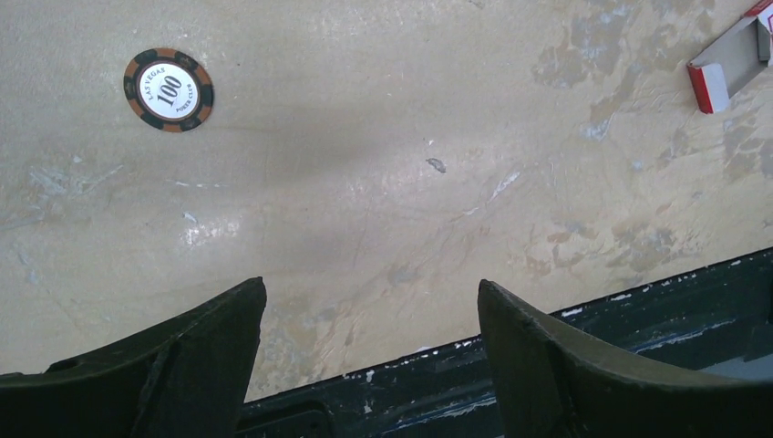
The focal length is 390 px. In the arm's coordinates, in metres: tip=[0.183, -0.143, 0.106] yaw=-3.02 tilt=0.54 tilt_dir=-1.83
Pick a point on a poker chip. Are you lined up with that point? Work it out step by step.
Poker chip: at (168, 82)
Spot straight below the gripper: (342, 208)
Error right in the picture ≈ -0.085 m
Error up in the picture ≈ 0.072 m
Picture right, in the arm's axes = (cos(yaw), sin(yaw)) = (cos(-3.02), sin(-3.02)) = (-0.993, -0.121)
Picture up, in the arm's axes = (-sin(yaw), cos(yaw)) = (0.121, -0.993)
Move = error right × picture right + error up × picture up = -0.085 × (-0.993, -0.121) + 0.072 × (0.121, -0.993) = (0.093, -0.061) m
Target = tip + move = (0.183, -0.143) + (0.093, -0.061) = (0.276, -0.204) m
Distance to move = √(0.093² + (-0.061)²) = 0.111 m
Lined up (within 0.02 m)? 0.111 ≥ 0.02, so no
